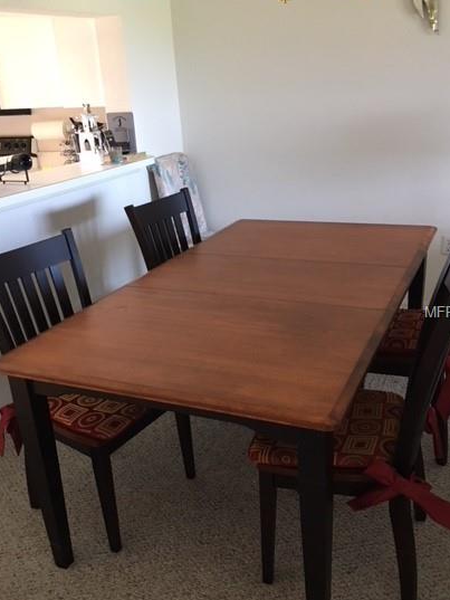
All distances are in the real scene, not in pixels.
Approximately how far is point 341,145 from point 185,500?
223 centimetres

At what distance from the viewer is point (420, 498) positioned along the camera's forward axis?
139cm

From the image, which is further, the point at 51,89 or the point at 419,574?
the point at 51,89

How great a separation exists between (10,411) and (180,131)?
8.26 feet

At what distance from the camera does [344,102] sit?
11.1ft

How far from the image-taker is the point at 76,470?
232 centimetres

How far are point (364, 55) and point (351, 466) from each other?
2513 millimetres

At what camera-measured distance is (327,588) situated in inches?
56.4

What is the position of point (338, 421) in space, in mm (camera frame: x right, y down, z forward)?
(229, 244, 1198)

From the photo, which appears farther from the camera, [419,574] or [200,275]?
[200,275]

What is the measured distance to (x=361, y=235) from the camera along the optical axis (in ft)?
8.17

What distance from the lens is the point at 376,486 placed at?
57.2 inches

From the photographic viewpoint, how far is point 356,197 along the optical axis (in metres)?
3.52

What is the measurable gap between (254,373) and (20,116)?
10.1 ft

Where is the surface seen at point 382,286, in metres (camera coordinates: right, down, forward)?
(0.50, -0.04, 1.91)

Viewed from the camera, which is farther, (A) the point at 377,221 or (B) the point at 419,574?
(A) the point at 377,221

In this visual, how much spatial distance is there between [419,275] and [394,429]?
3.29 ft

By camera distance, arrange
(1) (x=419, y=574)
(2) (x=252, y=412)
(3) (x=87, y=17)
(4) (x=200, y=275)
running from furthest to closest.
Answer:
(3) (x=87, y=17) → (4) (x=200, y=275) → (1) (x=419, y=574) → (2) (x=252, y=412)

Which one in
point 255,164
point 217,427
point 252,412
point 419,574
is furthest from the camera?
point 255,164

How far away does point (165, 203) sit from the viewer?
8.41ft

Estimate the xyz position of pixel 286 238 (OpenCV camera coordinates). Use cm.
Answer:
(26, -26, 252)

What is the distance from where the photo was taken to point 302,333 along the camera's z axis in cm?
161

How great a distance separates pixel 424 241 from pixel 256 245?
26.2 inches
